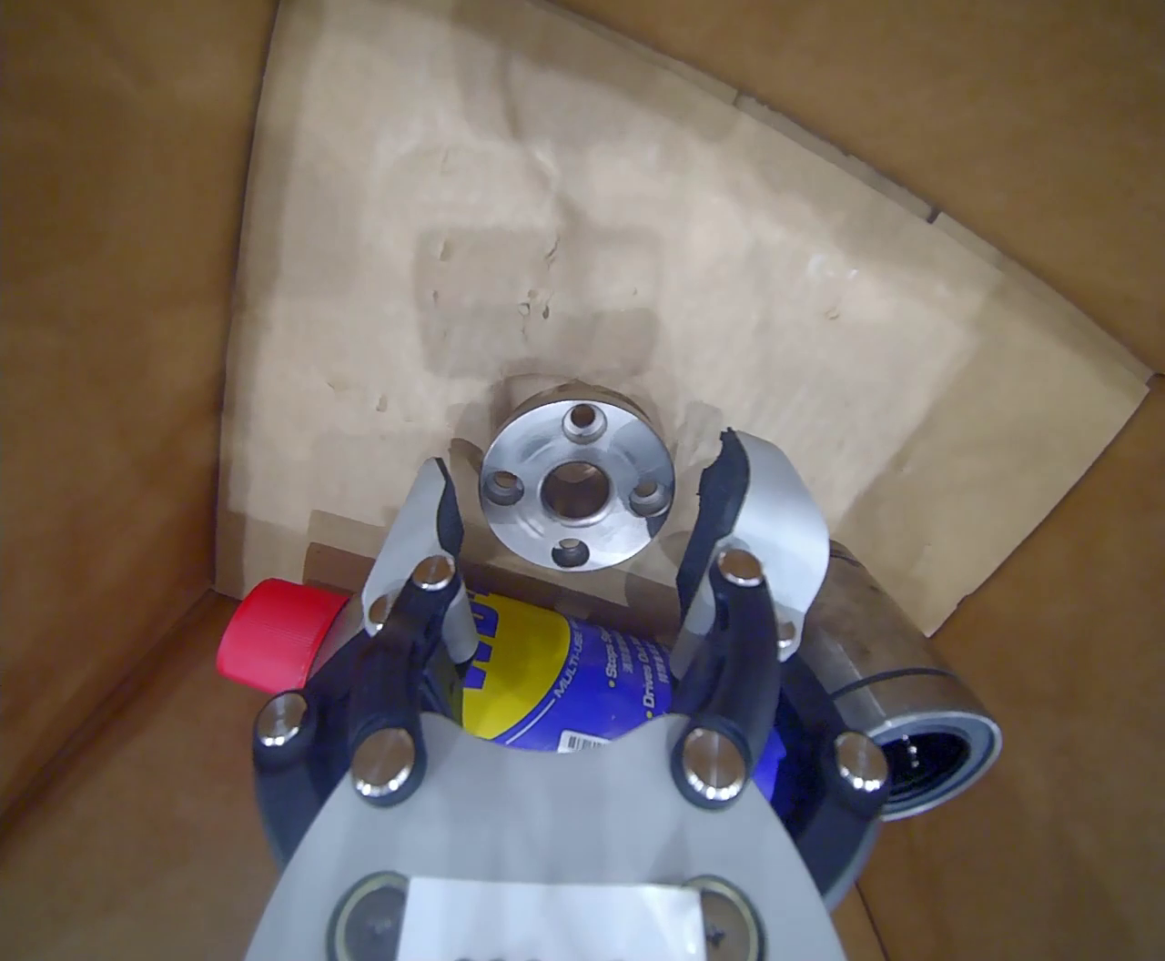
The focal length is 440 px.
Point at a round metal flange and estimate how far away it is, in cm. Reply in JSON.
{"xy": [575, 492], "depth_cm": 13.0}
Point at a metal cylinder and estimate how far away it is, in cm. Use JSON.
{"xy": [897, 693], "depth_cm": 9.7}
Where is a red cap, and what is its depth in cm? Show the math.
Position in the image: (277, 632)
Endpoints: (236, 609), (317, 652)
Apparent span = sqrt((317 - 236)**2 + (652 - 609)**2) = 92 px
Real span ~ 2.7 cm
Depth = focal length * real span / apparent span = 440 * 2.7 / 92 = 12.9 cm
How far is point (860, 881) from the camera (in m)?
0.159
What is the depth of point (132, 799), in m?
0.110
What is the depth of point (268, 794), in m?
0.063
